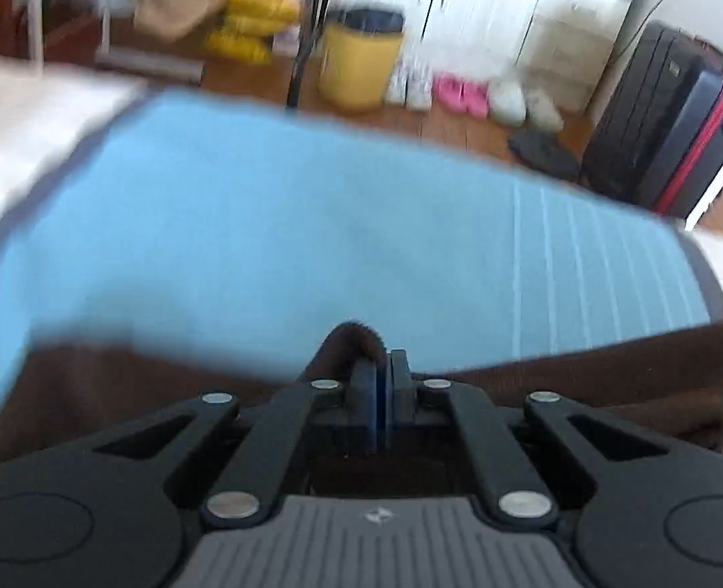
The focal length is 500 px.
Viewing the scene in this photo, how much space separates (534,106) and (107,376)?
158.7 centimetres

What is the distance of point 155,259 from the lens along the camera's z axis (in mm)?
250

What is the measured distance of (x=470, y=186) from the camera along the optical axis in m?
0.35

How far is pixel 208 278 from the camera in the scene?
0.817 ft

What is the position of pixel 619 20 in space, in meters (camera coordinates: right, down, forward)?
(0.901, -0.935, 1.376)

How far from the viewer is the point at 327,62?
1255 millimetres

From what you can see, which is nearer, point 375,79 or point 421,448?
point 421,448

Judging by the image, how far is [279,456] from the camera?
7.6cm

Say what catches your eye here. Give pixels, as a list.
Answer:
- brown garment (569, 373)

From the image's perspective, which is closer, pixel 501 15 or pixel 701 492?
pixel 701 492

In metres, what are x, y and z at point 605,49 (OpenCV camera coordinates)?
(0.864, -0.852, 1.460)

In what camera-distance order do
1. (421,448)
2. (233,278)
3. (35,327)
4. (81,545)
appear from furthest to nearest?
(233,278), (35,327), (421,448), (81,545)

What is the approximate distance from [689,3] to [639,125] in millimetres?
604

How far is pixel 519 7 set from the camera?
4.530 ft

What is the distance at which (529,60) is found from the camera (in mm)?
1516

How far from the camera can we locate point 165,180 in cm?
28.9

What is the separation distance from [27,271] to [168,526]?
0.23m

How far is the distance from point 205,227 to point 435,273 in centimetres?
13.3
